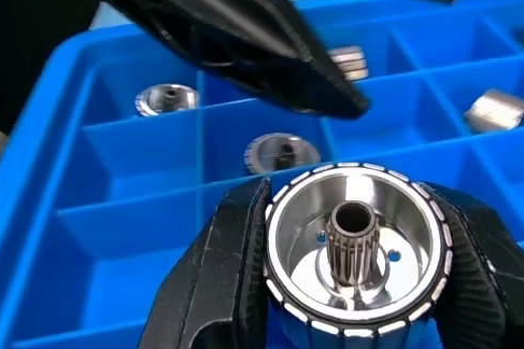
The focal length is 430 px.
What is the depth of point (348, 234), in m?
0.074
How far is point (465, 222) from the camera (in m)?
0.076
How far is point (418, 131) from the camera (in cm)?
20.5
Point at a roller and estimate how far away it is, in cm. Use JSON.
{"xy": [352, 257], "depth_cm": 7.5}
